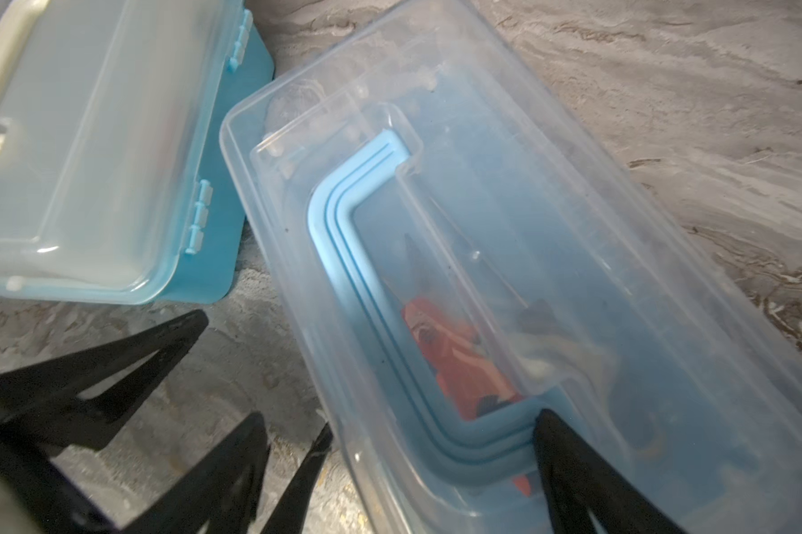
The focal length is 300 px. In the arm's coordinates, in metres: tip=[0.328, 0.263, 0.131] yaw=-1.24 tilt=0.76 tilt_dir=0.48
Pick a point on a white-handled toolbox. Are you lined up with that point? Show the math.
White-handled toolbox: pixel (100, 158)
Where the gripper would land if lowered straight down: (429, 390)
Gap right in the image: about -0.181 m
Gap up in the image: about 0.121 m
Image right, in the arm's axes = (cos(yaw), sin(yaw)) = (cos(-1.24), sin(-1.24)) = (0.325, -0.946)
Image up, in the arm's axes = (-sin(yaw), cos(yaw)) = (0.946, 0.325)
Move = gap right * image right + gap up * image up = -0.181 * (0.325, -0.946) + 0.121 * (0.946, 0.325) = (0.056, 0.211) m
Goal = tip + move = (0.328, 0.263) + (0.056, 0.211) = (0.384, 0.474) m
Length of the move = sqrt(0.056^2 + 0.211^2) = 0.218 m
Lined up (within 0.02 m)? 0.218 >= 0.02, so no
